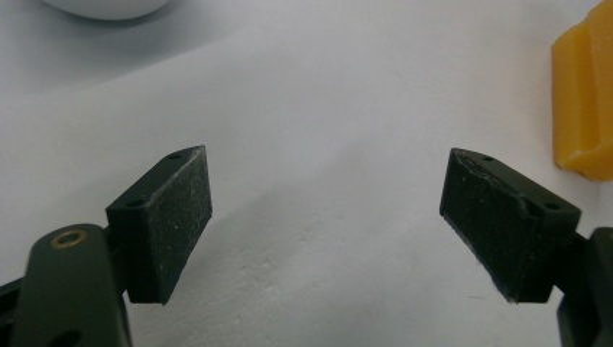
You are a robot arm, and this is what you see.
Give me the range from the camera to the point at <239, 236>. 12.9cm
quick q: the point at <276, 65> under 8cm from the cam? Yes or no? no
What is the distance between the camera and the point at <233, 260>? 12.4cm
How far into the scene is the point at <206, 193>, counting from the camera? 10.2cm
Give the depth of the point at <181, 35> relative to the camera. 16.7cm
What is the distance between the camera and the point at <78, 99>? 14.1cm
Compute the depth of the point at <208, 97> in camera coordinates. 15.4cm
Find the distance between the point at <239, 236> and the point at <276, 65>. 9.4cm
